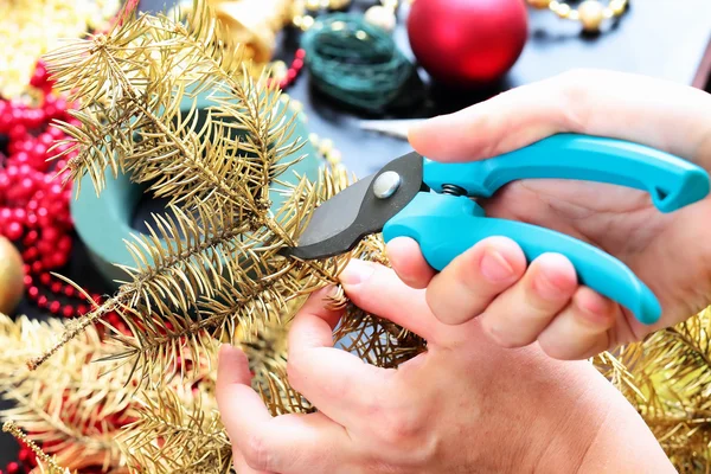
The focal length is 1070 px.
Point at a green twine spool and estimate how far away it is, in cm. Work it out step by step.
Pixel: (356, 62)
Edges: (307, 30), (411, 97)
Span in pixels = √((411 − 307)² + (97 − 30)²) = 124 px
Actual span ≈ 8.9 cm
Distance = focal length × actual span ÷ span in pixels = 1070 × 8.9 ÷ 124 = 76.8 cm
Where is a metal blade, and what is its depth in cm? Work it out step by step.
Pixel: (359, 211)
Edges: (286, 255), (422, 165)
Span in pixels = √((422 − 286)² + (255 − 165)²) = 163 px
Actual span ≈ 7.0 cm
Distance = focal length × actual span ÷ span in pixels = 1070 × 7.0 ÷ 163 = 46.0 cm
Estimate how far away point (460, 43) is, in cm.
73.3
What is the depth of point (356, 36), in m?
0.778
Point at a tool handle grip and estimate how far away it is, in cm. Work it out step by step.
Pixel: (581, 165)
Edges: (424, 165), (706, 174)
Span in pixels = √((706 − 424)² + (174 − 165)²) = 282 px
Actual span ≈ 10.8 cm
Distance = focal length × actual span ÷ span in pixels = 1070 × 10.8 ÷ 282 = 41.0 cm
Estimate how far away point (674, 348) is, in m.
0.532
